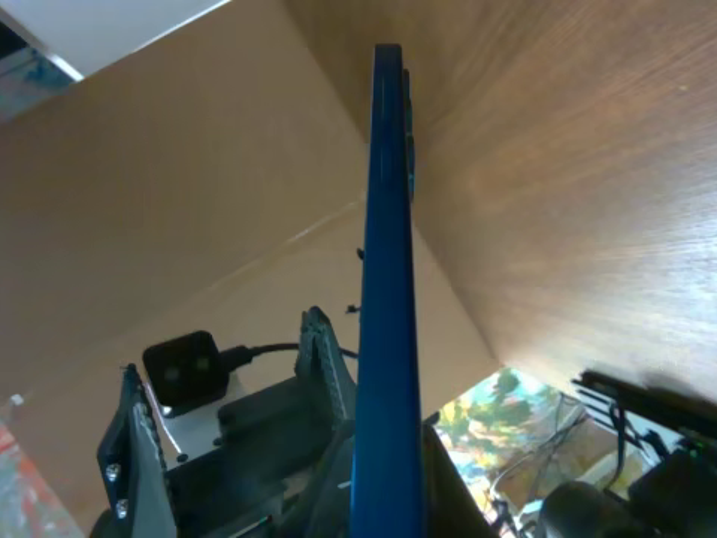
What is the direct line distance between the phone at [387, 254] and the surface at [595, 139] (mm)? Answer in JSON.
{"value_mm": 278}
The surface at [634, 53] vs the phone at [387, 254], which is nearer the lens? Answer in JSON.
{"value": "phone at [387, 254]"}
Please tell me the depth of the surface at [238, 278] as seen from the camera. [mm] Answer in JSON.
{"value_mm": 856}
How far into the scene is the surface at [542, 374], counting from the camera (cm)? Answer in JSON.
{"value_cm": 69.0}
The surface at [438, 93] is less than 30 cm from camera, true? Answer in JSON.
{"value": false}
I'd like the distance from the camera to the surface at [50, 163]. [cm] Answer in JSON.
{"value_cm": 83.3}
